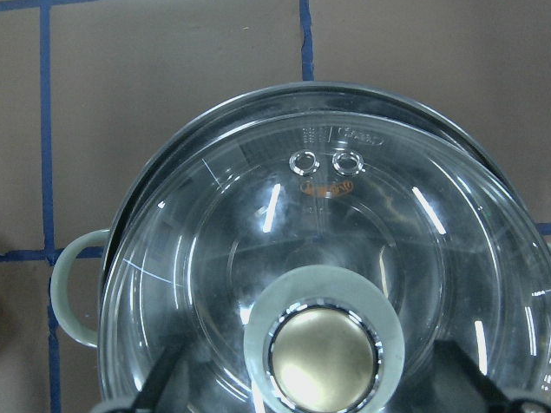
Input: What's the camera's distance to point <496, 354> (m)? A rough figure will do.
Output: 0.22 metres
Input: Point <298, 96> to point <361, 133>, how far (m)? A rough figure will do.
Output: 0.04 metres
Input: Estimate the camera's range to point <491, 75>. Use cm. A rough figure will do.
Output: 34 centimetres
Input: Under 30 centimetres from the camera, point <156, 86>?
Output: no
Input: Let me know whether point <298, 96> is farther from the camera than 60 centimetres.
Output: no
